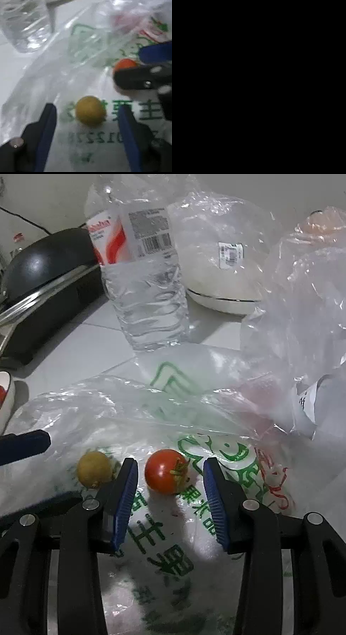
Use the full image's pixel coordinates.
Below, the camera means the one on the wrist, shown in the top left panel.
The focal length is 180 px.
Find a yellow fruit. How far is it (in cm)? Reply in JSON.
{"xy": [90, 111], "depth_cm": 13.9}
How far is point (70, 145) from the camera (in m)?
0.14
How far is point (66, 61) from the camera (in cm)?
17.2
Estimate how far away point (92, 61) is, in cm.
18.3
